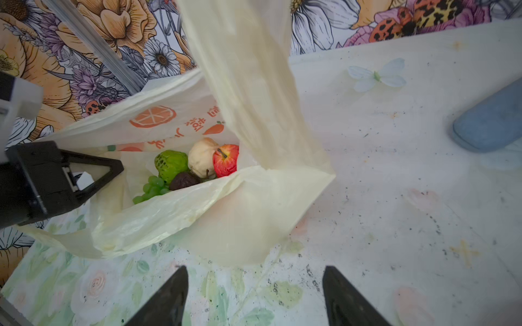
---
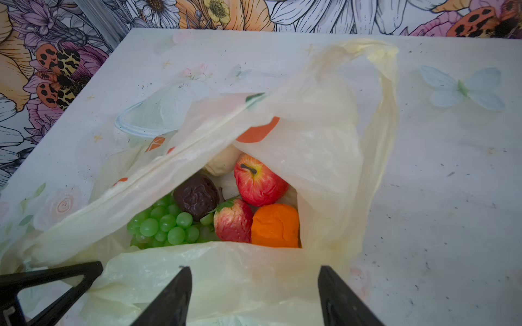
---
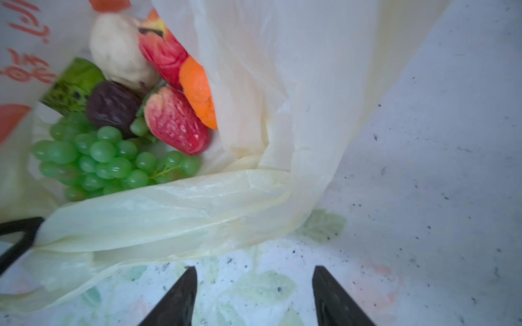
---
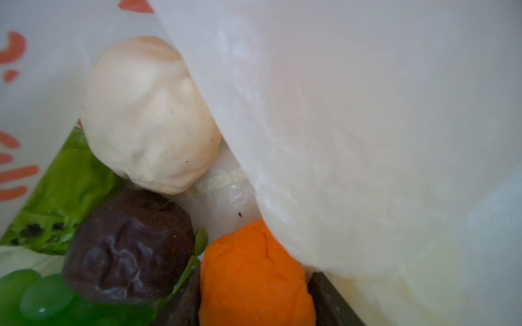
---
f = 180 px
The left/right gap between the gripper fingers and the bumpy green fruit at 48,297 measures 3.9 inches to the left.
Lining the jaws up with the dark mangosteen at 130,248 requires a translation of 2.2 inches to the left and 0.9 inches up.
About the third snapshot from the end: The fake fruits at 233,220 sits 4.7 inches from the gripper's fingertips.
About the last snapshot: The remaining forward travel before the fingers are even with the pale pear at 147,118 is 0.6 inches.
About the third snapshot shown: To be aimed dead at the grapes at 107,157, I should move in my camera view up.
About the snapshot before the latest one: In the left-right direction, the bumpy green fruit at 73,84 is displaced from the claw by 7.4 inches to the left.
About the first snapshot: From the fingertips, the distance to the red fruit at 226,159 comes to 8.0 inches.
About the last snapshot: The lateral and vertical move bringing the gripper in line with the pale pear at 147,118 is 1.7 inches to the left and 2.8 inches up.
